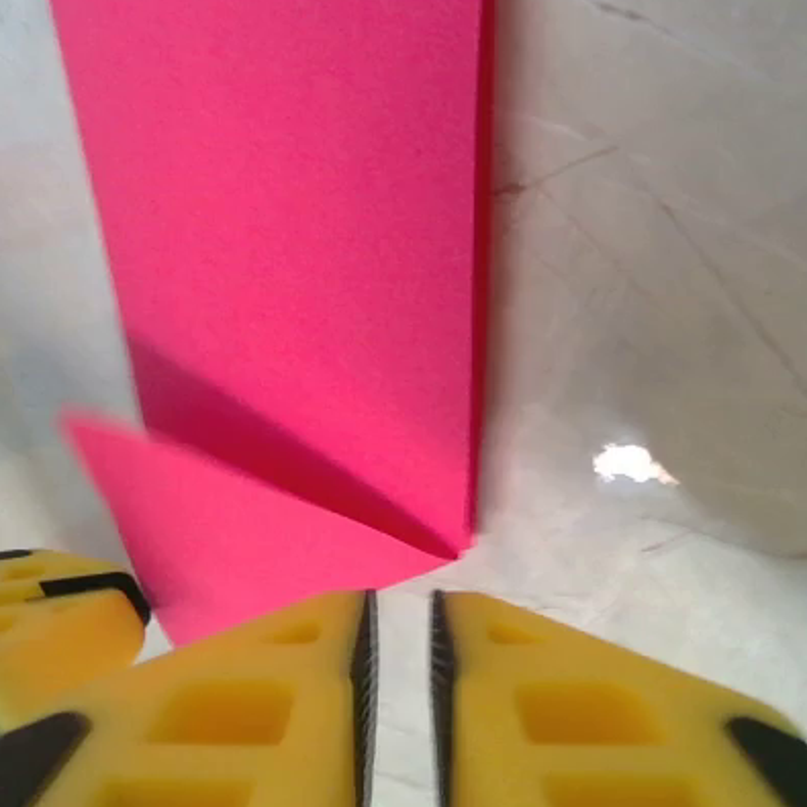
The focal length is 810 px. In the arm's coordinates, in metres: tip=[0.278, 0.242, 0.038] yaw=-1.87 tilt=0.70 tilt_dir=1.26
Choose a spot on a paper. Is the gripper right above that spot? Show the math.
Paper: at (282, 146)
Going straight down, the gripper lands at: (542, 508)
Error right in the image ≈ -0.045 m
Error up in the image ≈ 0.046 m
Image right, in the arm's axes = (cos(yaw), sin(yaw)) = (cos(-1.87), sin(-1.87)) = (-0.295, -0.956)
Image up, in the arm's axes = (-sin(yaw), cos(yaw)) = (0.956, -0.295)
Move = error right × image right + error up × image up = -0.045 × (-0.295, -0.956) + 0.046 × (0.956, -0.295) = (0.057, 0.029) m
New position = tip + move = (0.278, 0.242) + (0.057, 0.029) = (0.335, 0.271) m
Length of the move = √(0.057² + 0.029²) = 0.064 m
Lined up (within 0.02 m)? 0.064 ≥ 0.02, so no
